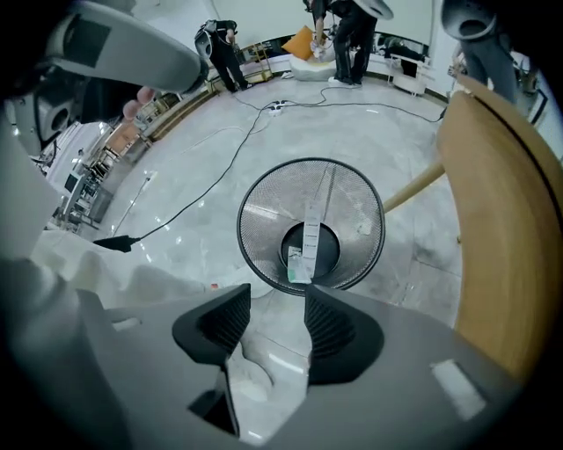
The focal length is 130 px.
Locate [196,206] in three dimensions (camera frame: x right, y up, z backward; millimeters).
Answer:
(-438, 77, -665)

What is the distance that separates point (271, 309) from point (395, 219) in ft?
1.745

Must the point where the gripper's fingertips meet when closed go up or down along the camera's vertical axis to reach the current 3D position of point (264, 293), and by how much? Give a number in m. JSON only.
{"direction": "down", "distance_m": 0.184}

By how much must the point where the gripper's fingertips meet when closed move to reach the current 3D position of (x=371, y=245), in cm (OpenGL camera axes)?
(14.9, 1.5, -6.9)

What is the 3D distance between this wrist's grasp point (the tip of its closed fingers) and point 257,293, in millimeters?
359

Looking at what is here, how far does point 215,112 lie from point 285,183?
6.348 feet

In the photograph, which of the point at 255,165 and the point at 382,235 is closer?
the point at 382,235

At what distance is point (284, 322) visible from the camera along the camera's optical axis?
1.156ft

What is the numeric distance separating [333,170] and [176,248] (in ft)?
2.470

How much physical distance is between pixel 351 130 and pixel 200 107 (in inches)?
115.43

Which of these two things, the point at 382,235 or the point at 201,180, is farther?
the point at 201,180

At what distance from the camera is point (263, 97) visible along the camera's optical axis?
49.19 inches

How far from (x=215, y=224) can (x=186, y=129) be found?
72.45 inches

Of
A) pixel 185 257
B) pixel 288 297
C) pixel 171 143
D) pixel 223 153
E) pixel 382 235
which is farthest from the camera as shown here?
pixel 171 143

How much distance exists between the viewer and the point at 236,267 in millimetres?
473

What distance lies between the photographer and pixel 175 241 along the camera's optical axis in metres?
0.605

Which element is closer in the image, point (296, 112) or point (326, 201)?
point (326, 201)

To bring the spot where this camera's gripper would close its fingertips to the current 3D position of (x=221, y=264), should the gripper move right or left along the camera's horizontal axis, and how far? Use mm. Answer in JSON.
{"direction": "left", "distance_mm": 213}

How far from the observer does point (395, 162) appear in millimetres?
489

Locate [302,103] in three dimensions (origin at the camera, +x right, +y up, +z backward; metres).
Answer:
(0.215, 1.016, -0.937)

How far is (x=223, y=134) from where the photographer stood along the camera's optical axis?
3.186 ft

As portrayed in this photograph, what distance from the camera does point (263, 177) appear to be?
0.248 metres

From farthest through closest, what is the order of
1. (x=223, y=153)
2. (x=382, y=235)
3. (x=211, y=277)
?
(x=223, y=153)
(x=211, y=277)
(x=382, y=235)

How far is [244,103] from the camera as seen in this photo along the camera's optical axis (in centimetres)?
128.0

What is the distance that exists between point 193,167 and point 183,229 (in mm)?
514

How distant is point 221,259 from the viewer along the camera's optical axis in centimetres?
50.0

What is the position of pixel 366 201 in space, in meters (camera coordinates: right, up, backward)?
(0.153, 0.032, -0.205)
